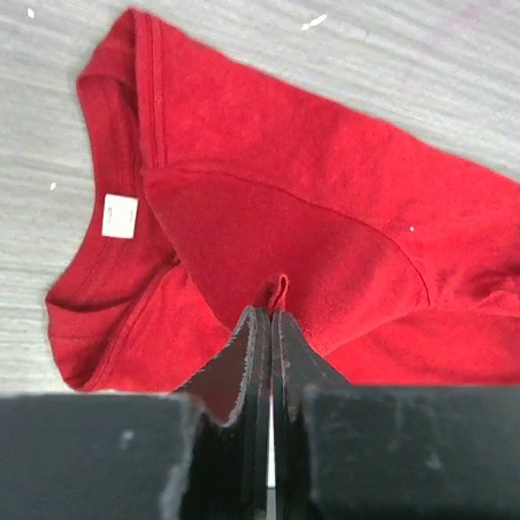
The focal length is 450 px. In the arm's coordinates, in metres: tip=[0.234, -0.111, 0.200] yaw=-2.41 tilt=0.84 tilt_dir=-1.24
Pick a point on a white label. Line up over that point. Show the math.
White label: pixel (121, 208)
Where the gripper would land: (168, 262)
Error right in the image ≈ -0.028 m
Error up in the image ≈ 0.036 m
Image right, in the arm's axes = (cos(yaw), sin(yaw)) = (cos(-2.41), sin(-2.41)) = (-0.744, -0.668)
Image up, in the arm's axes = (-sin(yaw), cos(yaw)) = (0.668, -0.744)
Move = error right · image right + error up · image up = -0.028 · (-0.744, -0.668) + 0.036 · (0.668, -0.744) = (0.045, -0.008) m
New position = tip + move = (0.234, -0.111) + (0.045, -0.008) = (0.279, -0.119) m
Length of the move = √(0.045² + (-0.008)²) = 0.046 m
Lined up before the move (within 0.02 m)? 0.046 ≥ 0.02, so no
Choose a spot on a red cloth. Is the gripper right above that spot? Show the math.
Red cloth: pixel (430, 272)
Where the gripper would land: (168, 262)
Error right in the image ≈ 0.228 m
Error up in the image ≈ -0.018 m
Image right, in the arm's axes = (cos(yaw), sin(yaw)) = (cos(-2.41), sin(-2.41)) = (-0.744, -0.668)
Image up, in the arm's axes = (-sin(yaw), cos(yaw)) = (0.668, -0.744)
Move = error right · image right + error up · image up = 0.228 · (-0.744, -0.668) + (-0.018) · (0.668, -0.744) = (-0.182, -0.139) m
New position = tip + move = (0.234, -0.111) + (-0.182, -0.139) = (0.052, -0.250) m
Length of the move = √((-0.182)² + (-0.139)²) = 0.229 m
Lined up (within 0.02 m)? 0.229 ≥ 0.02, so no
